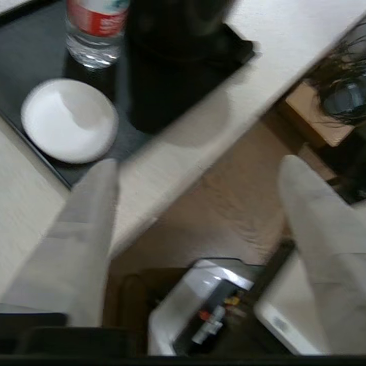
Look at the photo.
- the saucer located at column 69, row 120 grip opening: 4.5 in
